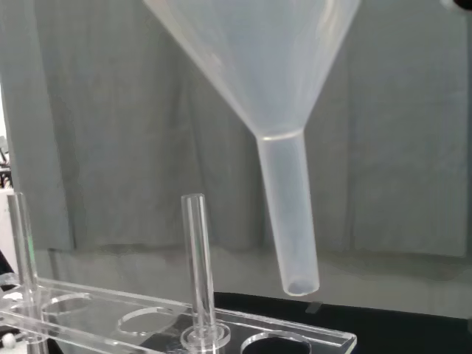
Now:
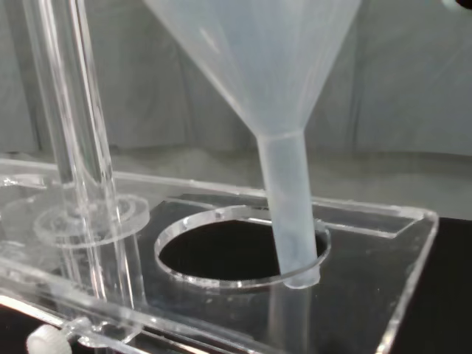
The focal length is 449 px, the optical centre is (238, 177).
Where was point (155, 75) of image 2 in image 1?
[182, 185]
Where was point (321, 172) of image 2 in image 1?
[326, 268]
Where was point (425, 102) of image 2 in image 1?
[408, 213]
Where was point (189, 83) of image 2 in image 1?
[210, 192]
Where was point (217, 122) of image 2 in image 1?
[235, 224]
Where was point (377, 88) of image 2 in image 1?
[368, 200]
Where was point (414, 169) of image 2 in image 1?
[406, 267]
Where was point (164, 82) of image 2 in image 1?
[189, 190]
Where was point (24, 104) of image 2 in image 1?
[66, 208]
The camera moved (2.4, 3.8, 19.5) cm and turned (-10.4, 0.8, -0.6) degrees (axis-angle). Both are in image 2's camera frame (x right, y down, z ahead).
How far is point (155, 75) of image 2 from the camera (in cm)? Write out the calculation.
In image 1: (182, 185)
Lens distortion: small
Corrected for the turn = (182, 185) rotated by (10.4, -0.8, 0.6) degrees = (175, 102)
Parallax in y = 102 − 75 = 27 px
Pixels from centre = 102 − 177 = -75 px
Depth = (focal length × move down − pixels from centre × move ahead) / parallax = (449 × 3.8 − (-75) × 19.5) / 27 = (1706.2 − (-1462.5)) / 27 = 3168.7 / 27 = 117.4 cm
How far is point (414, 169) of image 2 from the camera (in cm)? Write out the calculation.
In image 1: (406, 267)
Lens distortion: small
Corrected for the turn = (406, 267) rotated by (10.4, -0.8, 0.6) degrees = (395, 186)
Parallax in x = 395 − 414 = -19 px
Pixels from centre = 395 − 238 = 157 px
Depth = (focal length × move right − pixels from centre × move ahead) / parallax = (449 × 2.4 − 157 × 19.5) / (-19) = (1077.6 − 3061.5) / (-19) = -1983.9 / (-19) = 104.4 cm
